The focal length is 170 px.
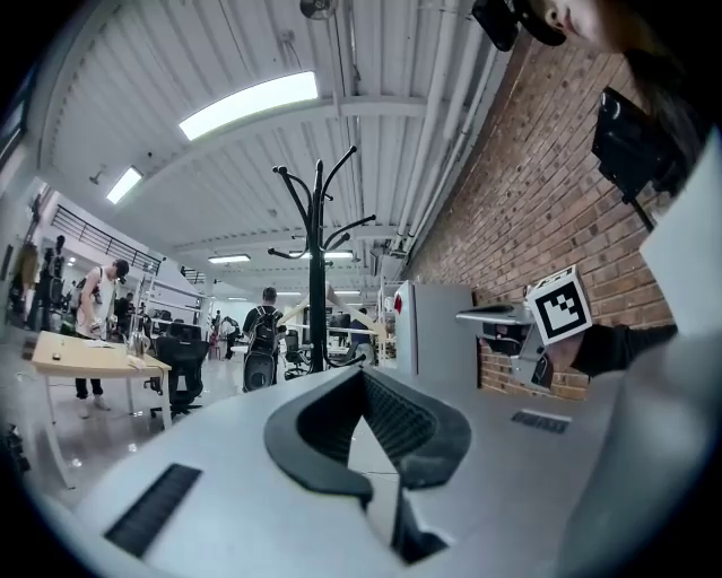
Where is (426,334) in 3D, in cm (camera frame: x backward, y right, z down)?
(-115.8, 47.0, 33.0)

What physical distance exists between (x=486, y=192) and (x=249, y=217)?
323.4cm

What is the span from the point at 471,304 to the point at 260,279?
448.7 cm

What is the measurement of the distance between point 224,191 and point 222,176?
296 mm

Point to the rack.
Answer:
(316, 271)

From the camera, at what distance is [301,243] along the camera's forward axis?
3.08 metres

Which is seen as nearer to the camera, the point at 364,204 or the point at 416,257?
the point at 364,204

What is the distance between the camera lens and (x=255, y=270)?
4221 mm

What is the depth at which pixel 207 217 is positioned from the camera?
2.25 m

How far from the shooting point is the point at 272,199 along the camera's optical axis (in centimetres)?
214.7

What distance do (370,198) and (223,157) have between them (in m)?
1.95

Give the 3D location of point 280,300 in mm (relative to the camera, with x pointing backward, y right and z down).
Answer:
(-4588, -2286, 342)

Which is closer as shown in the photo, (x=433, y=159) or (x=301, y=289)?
(x=433, y=159)

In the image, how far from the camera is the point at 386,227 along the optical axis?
286.8 cm

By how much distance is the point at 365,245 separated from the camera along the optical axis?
353.4 cm

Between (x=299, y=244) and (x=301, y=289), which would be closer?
(x=299, y=244)

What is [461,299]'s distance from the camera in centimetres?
123.8

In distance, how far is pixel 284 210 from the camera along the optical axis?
7.924 feet
